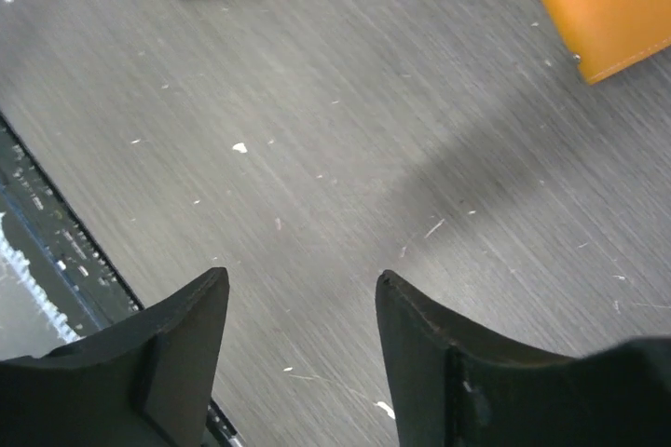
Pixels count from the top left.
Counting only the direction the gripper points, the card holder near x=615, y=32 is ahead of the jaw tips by 10.9 cm.
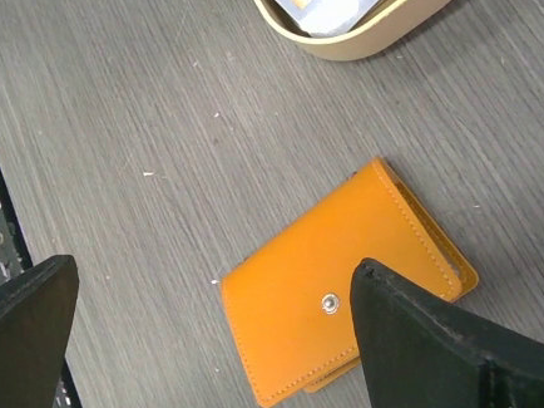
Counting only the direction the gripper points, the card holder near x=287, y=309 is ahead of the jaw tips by 4.3 cm.
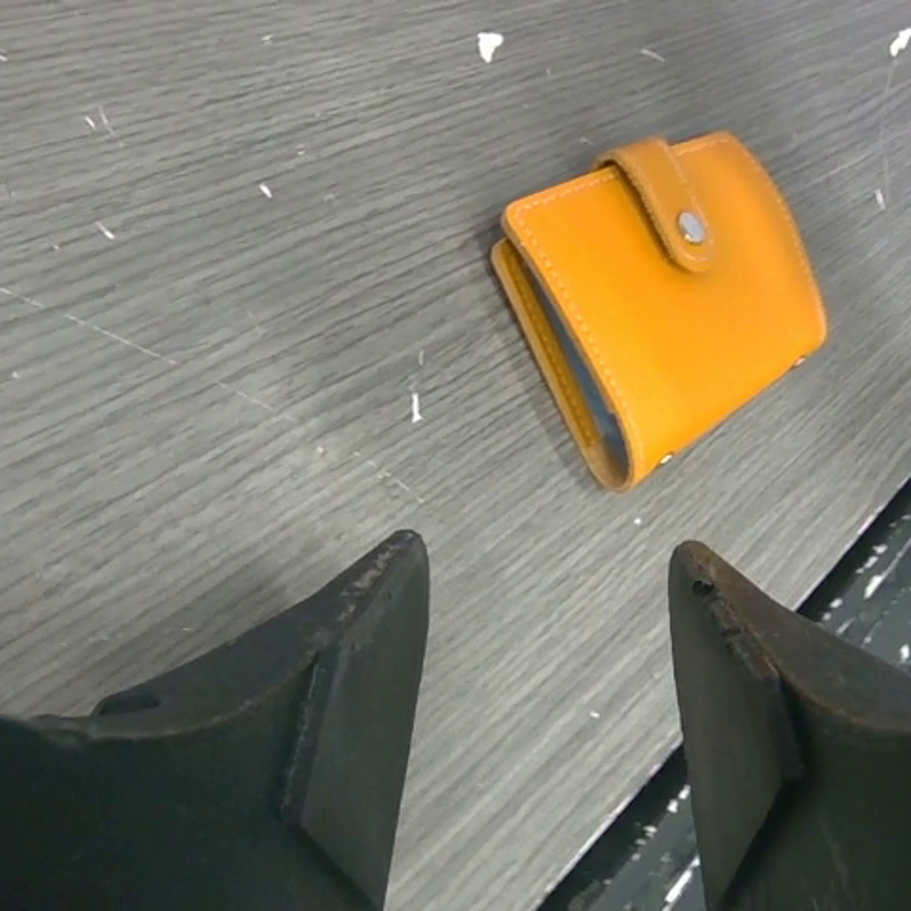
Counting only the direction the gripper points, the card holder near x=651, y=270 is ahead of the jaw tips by 9.7 cm.
